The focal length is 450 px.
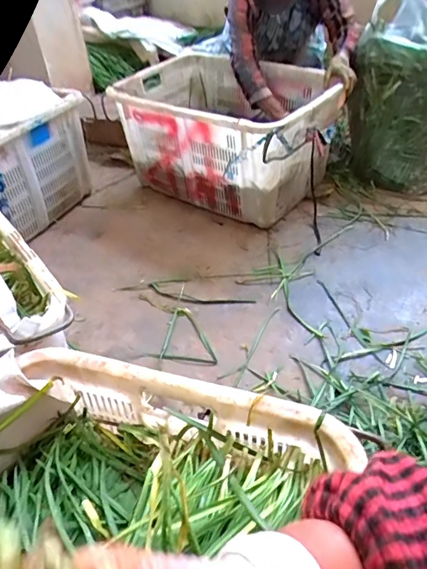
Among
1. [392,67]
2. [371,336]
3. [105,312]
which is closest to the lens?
[371,336]

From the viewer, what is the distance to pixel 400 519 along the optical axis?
0.221 m

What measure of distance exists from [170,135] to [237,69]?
311mm

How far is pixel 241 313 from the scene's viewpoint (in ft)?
3.763

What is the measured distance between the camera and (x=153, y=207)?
1524mm

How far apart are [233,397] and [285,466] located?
0.311ft

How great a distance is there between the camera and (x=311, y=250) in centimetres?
134.9

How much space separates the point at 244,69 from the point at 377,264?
72.0 cm

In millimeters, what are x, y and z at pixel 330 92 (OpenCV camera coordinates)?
(343, -563, 1319)

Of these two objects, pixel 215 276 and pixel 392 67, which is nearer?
pixel 215 276

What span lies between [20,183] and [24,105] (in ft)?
0.912

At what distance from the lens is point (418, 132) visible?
1510mm

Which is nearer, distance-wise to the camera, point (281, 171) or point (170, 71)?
point (281, 171)

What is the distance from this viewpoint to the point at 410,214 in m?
1.511

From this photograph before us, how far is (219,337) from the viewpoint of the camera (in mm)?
1091

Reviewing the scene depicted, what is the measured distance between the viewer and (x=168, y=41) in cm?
219.6

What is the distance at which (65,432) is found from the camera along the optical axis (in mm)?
612

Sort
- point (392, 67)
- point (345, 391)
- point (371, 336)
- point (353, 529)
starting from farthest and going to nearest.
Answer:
1. point (392, 67)
2. point (371, 336)
3. point (345, 391)
4. point (353, 529)

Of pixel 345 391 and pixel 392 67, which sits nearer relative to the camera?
pixel 345 391

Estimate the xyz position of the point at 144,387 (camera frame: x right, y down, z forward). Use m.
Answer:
(-0.088, 0.133, 0.578)

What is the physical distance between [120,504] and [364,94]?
51.14 inches

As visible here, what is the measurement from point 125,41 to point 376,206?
1349 millimetres

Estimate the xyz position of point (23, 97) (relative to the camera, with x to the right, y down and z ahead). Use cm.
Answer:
(-60.2, -59.3, 142.4)
